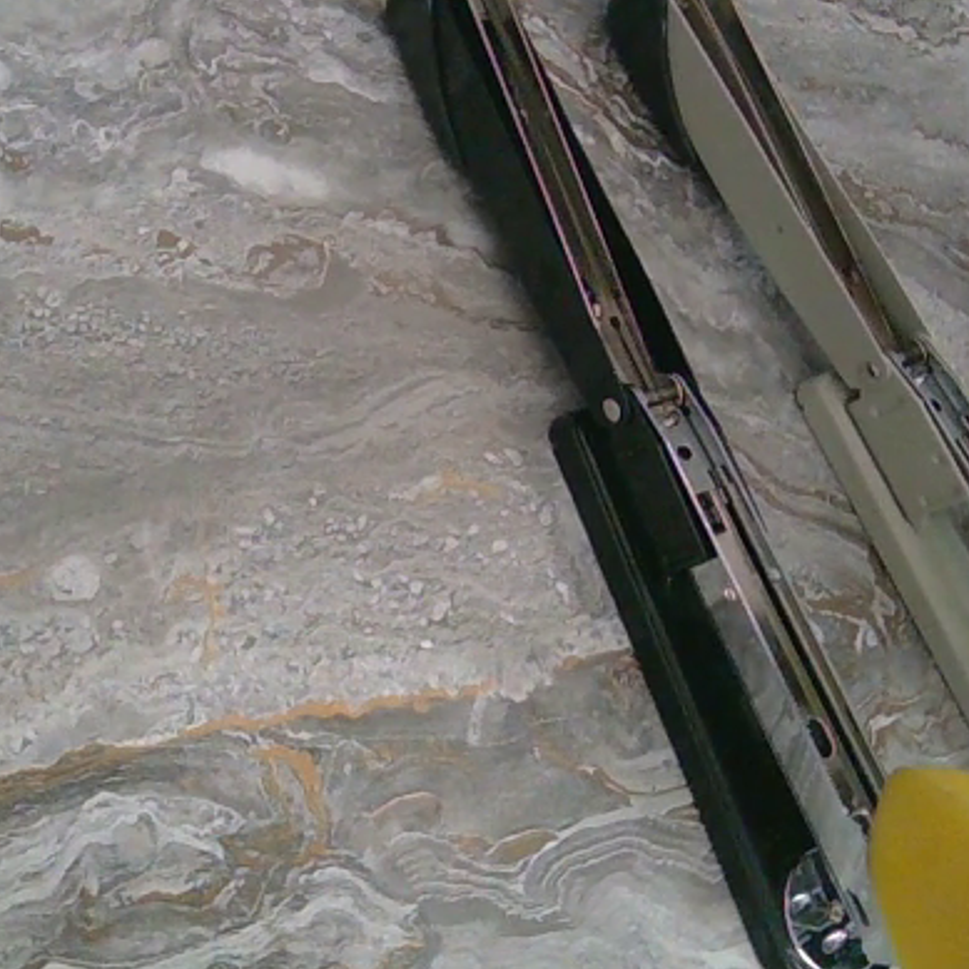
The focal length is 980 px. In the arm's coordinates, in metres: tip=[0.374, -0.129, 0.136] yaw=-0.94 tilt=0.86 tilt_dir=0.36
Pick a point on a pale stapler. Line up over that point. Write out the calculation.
Pale stapler: pixel (838, 282)
Going straight down, the gripper lands at: (219, 830)
Offset right in the image ≈ 0.156 m
Offset up in the image ≈ 0.139 m
Image right, in the arm's axes = (cos(yaw), sin(yaw)) = (cos(-0.94), sin(-0.94)) = (0.590, -0.808)
Image up, in the arm's axes = (-sin(yaw), cos(yaw)) = (0.808, 0.590)
Move = offset right * image right + offset up * image up = 0.156 * (0.590, -0.808) + 0.139 * (0.808, 0.590) = (0.204, -0.044) m
Target = tip + move = (0.374, -0.129) + (0.204, -0.044) = (0.578, -0.173) m
Distance to move = sqrt(0.204^2 + (-0.044)^2) = 0.209 m
Already lined up (within 0.02 m)? 0.209 >= 0.02, so no
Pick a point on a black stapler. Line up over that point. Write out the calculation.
Black stapler: pixel (526, 183)
Going straight down, the gripper lands at: (219, 830)
Offset right in the image ≈ 0.064 m
Offset up in the image ≈ 0.152 m
Image right, in the arm's axes = (cos(yaw), sin(yaw)) = (cos(-0.94), sin(-0.94)) = (0.590, -0.808)
Image up, in the arm's axes = (-sin(yaw), cos(yaw)) = (0.808, 0.590)
Move = offset right * image right + offset up * image up = 0.064 * (0.590, -0.808) + 0.152 * (0.808, 0.590) = (0.161, 0.038) m
Target = tip + move = (0.374, -0.129) + (0.161, 0.038) = (0.535, -0.091) m
Distance to move = sqrt(0.161^2 + 0.038^2) = 0.165 m
Already lined up (within 0.02 m)? 0.165 >= 0.02, so no
